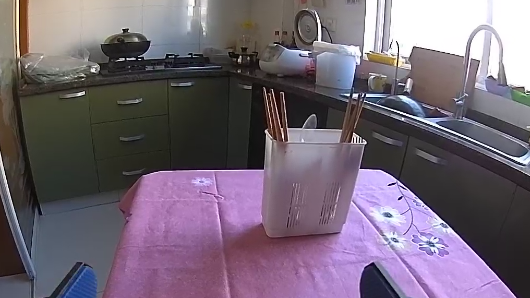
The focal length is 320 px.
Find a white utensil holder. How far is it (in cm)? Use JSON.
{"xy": [310, 176], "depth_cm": 44.2}
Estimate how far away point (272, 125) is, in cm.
41.7
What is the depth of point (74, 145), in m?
1.695
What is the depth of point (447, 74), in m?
1.180
